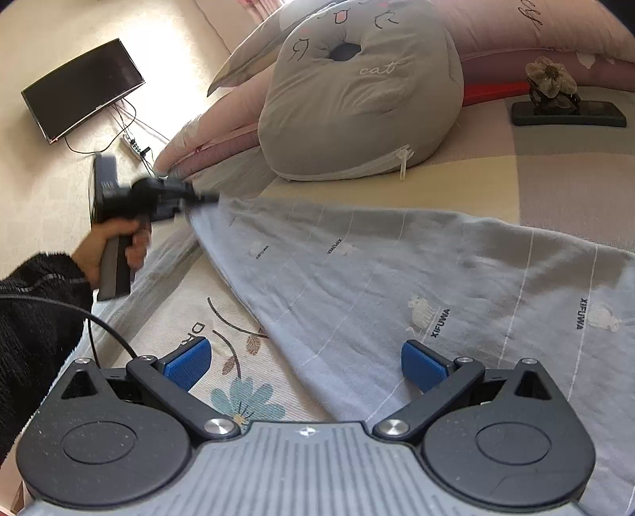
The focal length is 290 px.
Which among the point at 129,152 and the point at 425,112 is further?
the point at 129,152

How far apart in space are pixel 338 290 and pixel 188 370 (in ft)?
0.419

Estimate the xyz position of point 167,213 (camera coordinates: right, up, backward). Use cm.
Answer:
(-18.2, 7.6, -35.2)

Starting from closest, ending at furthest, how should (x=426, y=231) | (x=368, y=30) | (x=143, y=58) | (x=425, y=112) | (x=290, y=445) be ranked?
1. (x=290, y=445)
2. (x=426, y=231)
3. (x=425, y=112)
4. (x=368, y=30)
5. (x=143, y=58)

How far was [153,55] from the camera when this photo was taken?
4.581 ft

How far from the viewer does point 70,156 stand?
1.158 metres

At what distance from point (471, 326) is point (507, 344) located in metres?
0.023

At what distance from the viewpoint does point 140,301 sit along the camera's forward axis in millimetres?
372

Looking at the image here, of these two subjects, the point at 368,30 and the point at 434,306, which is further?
the point at 368,30

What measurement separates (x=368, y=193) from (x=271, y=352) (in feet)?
0.592

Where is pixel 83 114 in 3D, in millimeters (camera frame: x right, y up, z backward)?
(-1207, 846, -1081)

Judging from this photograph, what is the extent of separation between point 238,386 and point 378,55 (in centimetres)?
37.1

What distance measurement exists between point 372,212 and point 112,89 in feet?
5.848

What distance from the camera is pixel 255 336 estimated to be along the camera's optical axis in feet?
0.712

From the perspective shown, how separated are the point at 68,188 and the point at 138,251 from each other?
1.465m

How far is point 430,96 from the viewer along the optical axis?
0.809 ft

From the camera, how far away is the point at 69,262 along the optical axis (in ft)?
0.846

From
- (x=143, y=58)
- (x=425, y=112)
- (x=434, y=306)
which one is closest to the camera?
(x=434, y=306)

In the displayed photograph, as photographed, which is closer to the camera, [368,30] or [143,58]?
[368,30]

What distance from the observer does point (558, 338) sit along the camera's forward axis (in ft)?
0.333

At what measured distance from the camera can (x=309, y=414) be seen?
5.86 inches

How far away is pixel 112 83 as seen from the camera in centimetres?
116.0

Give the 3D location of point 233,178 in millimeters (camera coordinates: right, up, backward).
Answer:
(-157, 197, -595)
